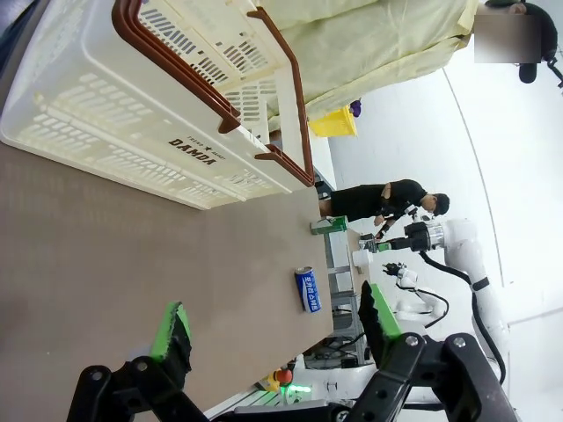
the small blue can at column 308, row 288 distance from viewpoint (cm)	90.6
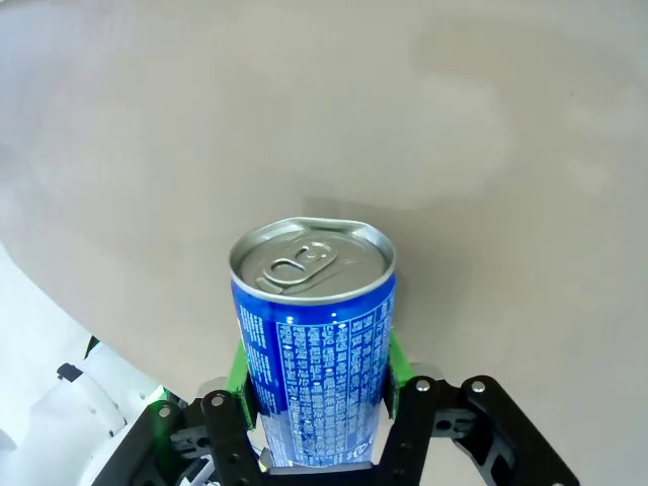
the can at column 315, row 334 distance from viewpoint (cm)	9.8
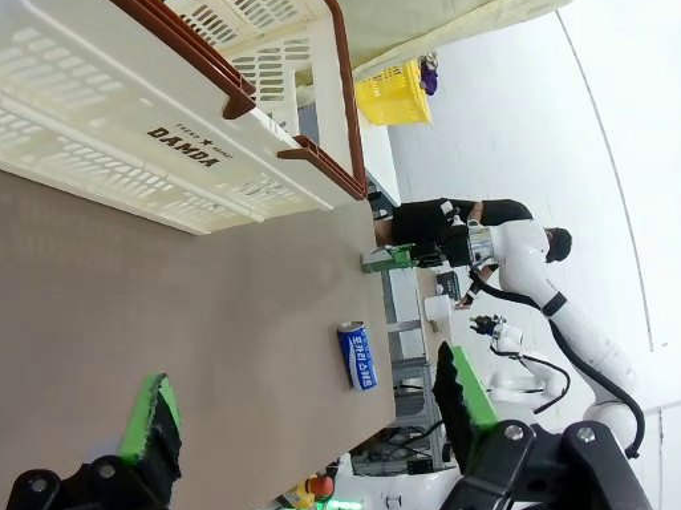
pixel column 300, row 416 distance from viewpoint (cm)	70.5
